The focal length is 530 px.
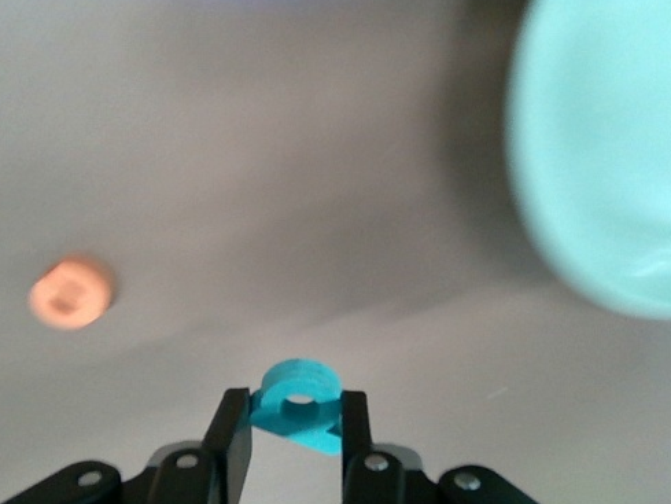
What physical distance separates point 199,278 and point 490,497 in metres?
0.14

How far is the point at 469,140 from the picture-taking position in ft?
0.64

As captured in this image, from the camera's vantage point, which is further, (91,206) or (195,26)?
(91,206)

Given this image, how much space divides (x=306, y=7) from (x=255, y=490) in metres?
0.23

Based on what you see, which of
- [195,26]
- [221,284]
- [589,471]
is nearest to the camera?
[195,26]

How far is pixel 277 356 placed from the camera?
0.761ft

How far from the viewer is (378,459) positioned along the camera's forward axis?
0.12 meters

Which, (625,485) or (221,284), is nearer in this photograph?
(221,284)

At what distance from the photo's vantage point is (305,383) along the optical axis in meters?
0.15

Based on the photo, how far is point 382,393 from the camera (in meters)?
0.25

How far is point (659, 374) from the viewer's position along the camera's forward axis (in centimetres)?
27.5

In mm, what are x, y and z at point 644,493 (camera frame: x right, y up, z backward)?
(186, -145, -324)

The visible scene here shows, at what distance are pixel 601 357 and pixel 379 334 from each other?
11.6 centimetres

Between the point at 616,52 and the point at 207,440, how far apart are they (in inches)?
7.18

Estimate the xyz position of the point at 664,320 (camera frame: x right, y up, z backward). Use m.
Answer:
(0.159, -0.033, -0.257)

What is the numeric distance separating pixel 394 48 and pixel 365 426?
120 mm

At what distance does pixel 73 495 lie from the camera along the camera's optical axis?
106 mm

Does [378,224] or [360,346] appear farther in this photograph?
[360,346]

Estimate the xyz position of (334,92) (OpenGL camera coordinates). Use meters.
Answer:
(0.000, 0.055, -0.181)

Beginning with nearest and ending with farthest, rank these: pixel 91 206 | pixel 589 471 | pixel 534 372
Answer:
pixel 91 206 → pixel 534 372 → pixel 589 471

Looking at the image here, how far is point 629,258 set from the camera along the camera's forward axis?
21.6 centimetres

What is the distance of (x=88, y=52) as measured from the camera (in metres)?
0.16

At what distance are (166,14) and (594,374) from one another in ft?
0.82
